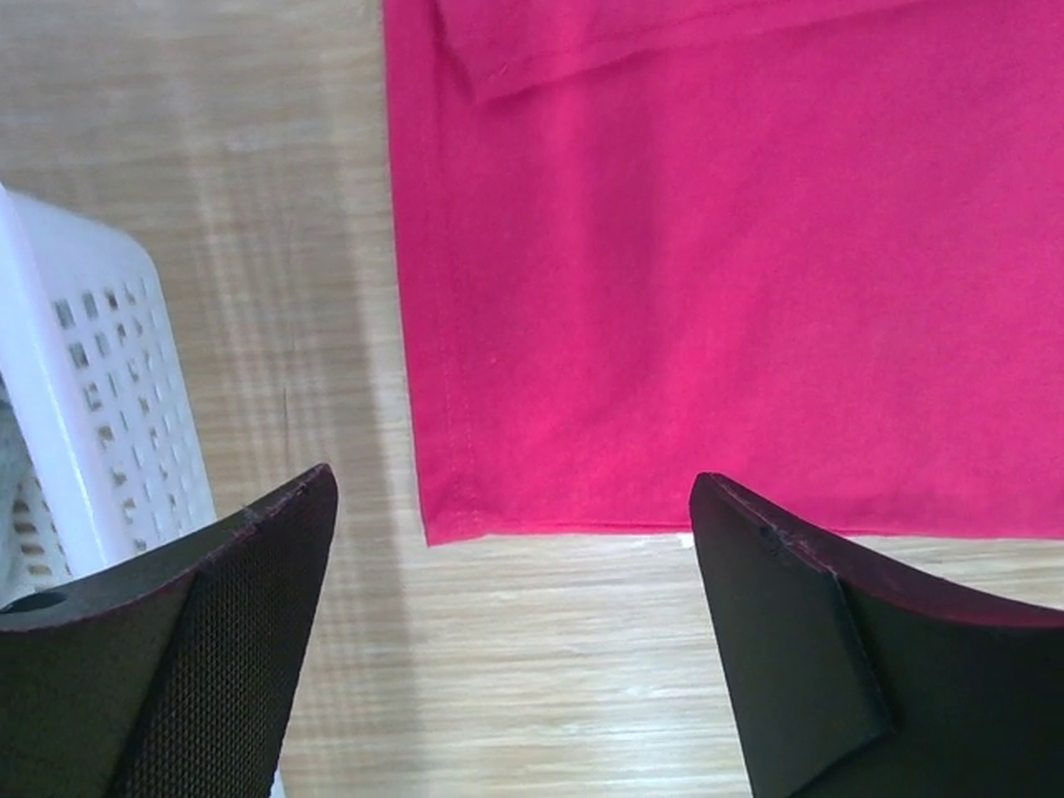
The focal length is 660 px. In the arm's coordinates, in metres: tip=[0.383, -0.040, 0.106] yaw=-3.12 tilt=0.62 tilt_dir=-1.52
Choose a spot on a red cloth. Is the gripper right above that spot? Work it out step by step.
Red cloth: pixel (740, 240)
Spot straight below the gripper: (526, 389)
Offset right in the image: about 0.073 m
Offset up in the image: about 0.052 m
Image right, in the arm's axes = (cos(yaw), sin(yaw)) = (cos(-3.12), sin(-3.12)) = (-1.000, -0.022)
Image up, in the arm's axes = (-sin(yaw), cos(yaw)) = (0.022, -1.000)
Move = offset right * image right + offset up * image up = 0.073 * (-1.000, -0.022) + 0.052 * (0.022, -1.000) = (-0.072, -0.054) m
New position = tip + move = (0.383, -0.040) + (-0.072, -0.054) = (0.311, -0.094) m
Distance to move = sqrt((-0.072)^2 + (-0.054)^2) = 0.090 m
Lined up (within 0.02 m)? 0.090 >= 0.02, so no
